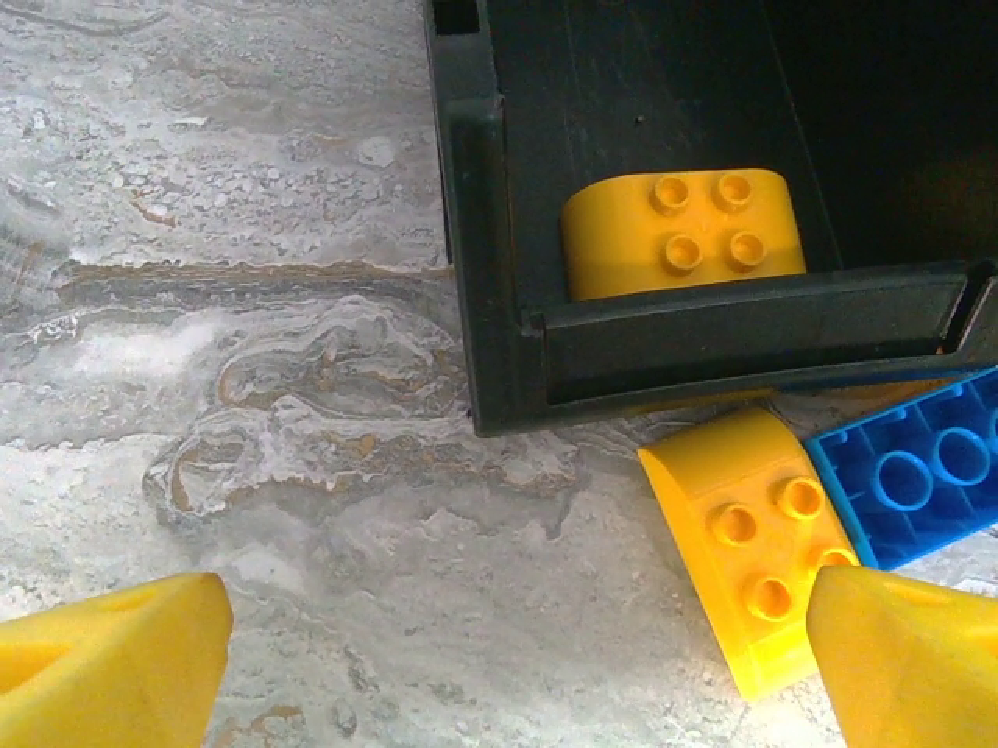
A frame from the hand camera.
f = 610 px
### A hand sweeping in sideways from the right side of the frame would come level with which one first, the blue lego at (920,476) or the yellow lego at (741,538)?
The blue lego.

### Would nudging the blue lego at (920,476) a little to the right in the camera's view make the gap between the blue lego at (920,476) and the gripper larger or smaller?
Larger.

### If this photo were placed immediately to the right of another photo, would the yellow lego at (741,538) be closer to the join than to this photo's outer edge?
No.

